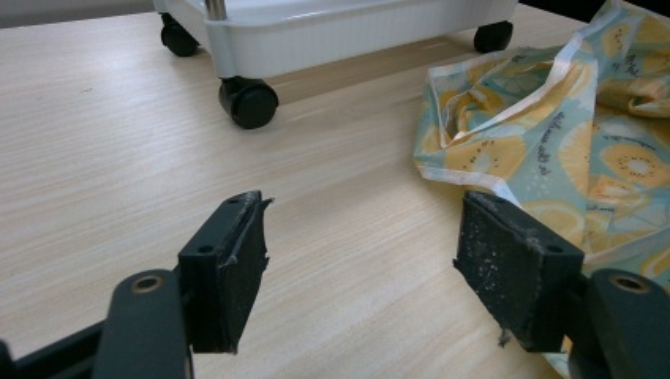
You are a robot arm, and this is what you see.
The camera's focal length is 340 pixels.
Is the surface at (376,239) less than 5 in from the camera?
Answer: No
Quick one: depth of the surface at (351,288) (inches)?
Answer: Roughly 6.4 in from the viewpoint.
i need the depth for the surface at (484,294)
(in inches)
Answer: 3.6 in, roughly.
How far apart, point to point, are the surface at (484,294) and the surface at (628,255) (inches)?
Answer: Approximately 2.7 in.
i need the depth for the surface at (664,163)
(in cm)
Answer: The surface at (664,163) sits about 23.8 cm away.
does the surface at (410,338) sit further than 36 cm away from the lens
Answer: No
